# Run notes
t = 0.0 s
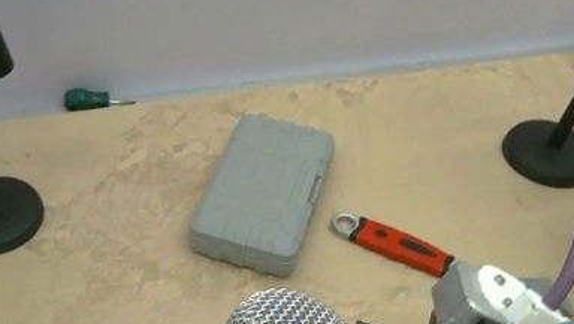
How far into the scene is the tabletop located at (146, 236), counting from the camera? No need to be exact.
70 cm.

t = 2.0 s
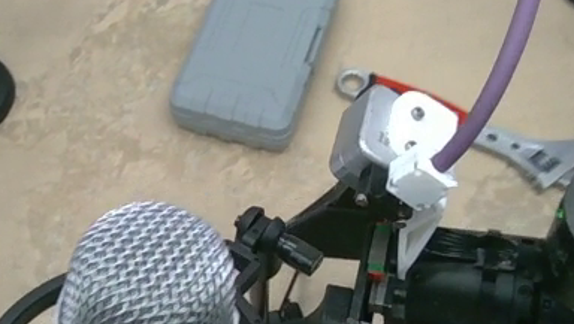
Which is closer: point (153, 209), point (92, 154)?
Point (153, 209).

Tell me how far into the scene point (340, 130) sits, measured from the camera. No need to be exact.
29 cm.

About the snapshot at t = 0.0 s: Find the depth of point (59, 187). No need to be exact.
74 cm.

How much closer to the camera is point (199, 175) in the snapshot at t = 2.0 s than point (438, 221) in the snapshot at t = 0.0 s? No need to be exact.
16 cm.

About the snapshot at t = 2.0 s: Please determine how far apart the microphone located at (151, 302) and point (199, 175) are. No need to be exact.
46 cm.

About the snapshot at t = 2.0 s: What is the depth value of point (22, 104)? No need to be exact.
64 cm.

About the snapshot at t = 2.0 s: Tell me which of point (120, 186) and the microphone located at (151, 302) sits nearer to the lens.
The microphone located at (151, 302).

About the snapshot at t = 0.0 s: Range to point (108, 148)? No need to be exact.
79 cm.

